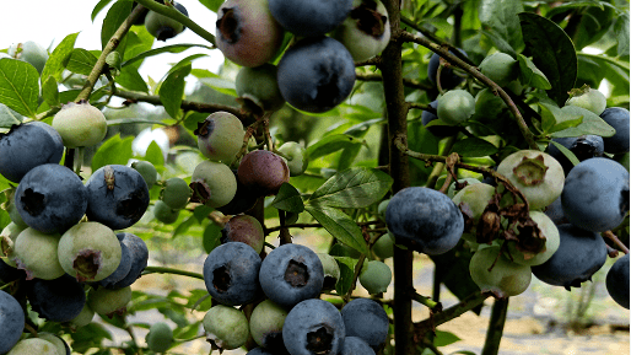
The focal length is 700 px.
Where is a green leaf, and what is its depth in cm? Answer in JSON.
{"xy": [550, 53], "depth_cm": 17.1}
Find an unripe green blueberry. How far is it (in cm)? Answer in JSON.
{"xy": [534, 176], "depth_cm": 14.4}
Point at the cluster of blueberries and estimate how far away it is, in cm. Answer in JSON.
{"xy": [297, 334], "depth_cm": 14.1}
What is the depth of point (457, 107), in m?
0.183
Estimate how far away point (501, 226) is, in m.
0.144
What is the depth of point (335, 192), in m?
0.176
